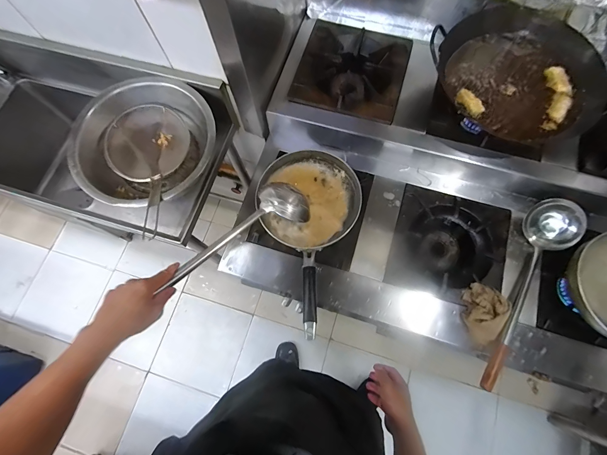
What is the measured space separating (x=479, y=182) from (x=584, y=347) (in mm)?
480

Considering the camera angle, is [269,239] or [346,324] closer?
[269,239]

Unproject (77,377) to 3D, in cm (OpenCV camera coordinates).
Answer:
(-32.4, 21.6, 43.4)

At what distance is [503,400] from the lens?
1.34 m

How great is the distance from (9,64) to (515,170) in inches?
58.13

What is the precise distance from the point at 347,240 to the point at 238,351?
90.6 centimetres

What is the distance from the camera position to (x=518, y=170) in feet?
2.59

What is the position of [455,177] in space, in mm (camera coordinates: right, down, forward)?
(449, -146, 891)

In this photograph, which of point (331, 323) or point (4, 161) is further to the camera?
point (331, 323)

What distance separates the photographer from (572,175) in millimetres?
806

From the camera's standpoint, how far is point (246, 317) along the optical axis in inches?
57.05

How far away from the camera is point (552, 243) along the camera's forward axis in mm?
792

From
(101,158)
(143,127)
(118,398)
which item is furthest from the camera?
(118,398)

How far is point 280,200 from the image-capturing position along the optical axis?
0.69 metres

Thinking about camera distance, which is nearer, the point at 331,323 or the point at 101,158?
the point at 101,158

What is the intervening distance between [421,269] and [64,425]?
0.81 m

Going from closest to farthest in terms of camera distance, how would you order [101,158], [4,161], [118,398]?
1. [101,158]
2. [4,161]
3. [118,398]

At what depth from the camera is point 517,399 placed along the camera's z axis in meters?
1.36

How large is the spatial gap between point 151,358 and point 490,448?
1.57 meters

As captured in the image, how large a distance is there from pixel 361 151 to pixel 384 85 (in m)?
0.19

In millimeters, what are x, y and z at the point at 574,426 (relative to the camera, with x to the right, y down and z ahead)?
(1057, 774, 1178)

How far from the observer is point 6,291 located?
58.44 inches

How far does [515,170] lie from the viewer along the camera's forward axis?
0.79m
